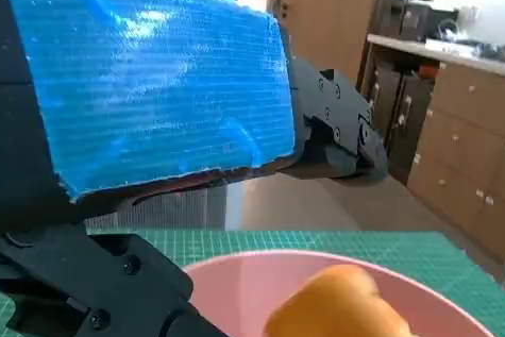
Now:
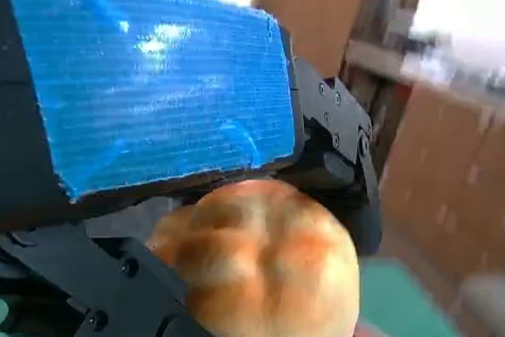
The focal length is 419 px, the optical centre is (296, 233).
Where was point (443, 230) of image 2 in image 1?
[483, 208]
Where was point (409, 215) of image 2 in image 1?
[446, 196]
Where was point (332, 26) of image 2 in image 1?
[351, 12]
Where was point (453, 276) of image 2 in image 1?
[497, 255]
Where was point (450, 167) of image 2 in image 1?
[485, 143]
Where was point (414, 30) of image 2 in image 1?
[436, 7]
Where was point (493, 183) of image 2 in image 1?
out of view
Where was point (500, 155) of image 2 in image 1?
out of view
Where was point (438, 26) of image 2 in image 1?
out of view
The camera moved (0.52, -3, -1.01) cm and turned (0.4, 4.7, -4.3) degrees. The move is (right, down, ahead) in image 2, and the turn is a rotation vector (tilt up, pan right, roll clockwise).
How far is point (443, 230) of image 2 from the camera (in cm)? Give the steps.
Match in image 1: (483, 208)
Lens distortion: small
Without the rotation = (483, 208) rotated by (-0.4, -4.7, 4.3) degrees = (444, 224)
Parallax in y = 224 - 230 = -6 px, too small to triangulate
Depth: about 211.1 cm
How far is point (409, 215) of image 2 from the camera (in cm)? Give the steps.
Match in image 1: (446, 196)
Lens distortion: small
Without the rotation = (446, 196) rotated by (-0.4, -4.7, 4.3) degrees = (410, 210)
Parallax in y = 210 - 215 = -5 px, too small to triangulate
Depth: about 234.8 cm
